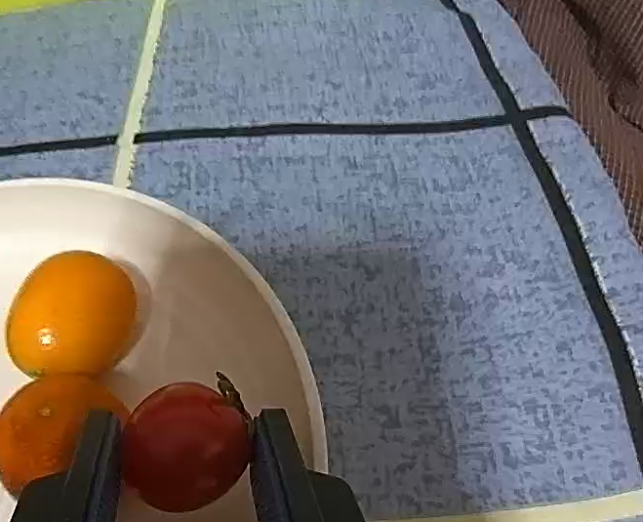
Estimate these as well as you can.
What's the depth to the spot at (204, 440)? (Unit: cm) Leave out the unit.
10.6

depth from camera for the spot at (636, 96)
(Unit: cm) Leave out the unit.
51.3

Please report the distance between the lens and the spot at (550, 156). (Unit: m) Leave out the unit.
0.222

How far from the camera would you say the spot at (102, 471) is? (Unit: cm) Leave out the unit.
9.3

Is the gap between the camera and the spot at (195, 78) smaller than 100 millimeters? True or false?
false

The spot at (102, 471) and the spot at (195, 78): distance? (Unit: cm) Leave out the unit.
20.8

